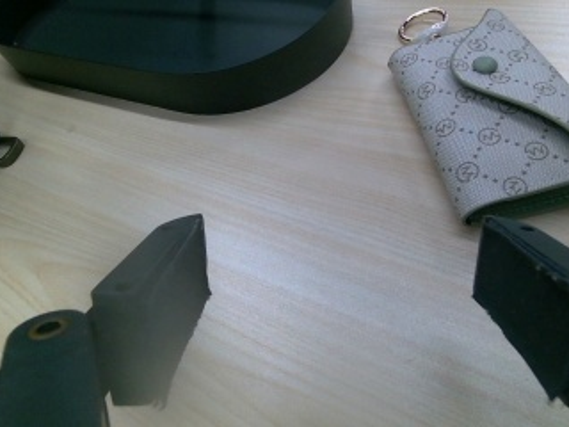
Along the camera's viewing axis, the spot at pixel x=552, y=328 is 6.7 cm out.
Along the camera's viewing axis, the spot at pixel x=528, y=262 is 7.2 cm out.
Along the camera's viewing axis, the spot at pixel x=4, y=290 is 19.2 cm out.
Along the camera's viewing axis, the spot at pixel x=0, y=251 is 20.7 cm out.
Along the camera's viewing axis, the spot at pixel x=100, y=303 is 6.6 cm out.
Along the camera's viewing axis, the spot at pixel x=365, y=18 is 24.7 cm out.
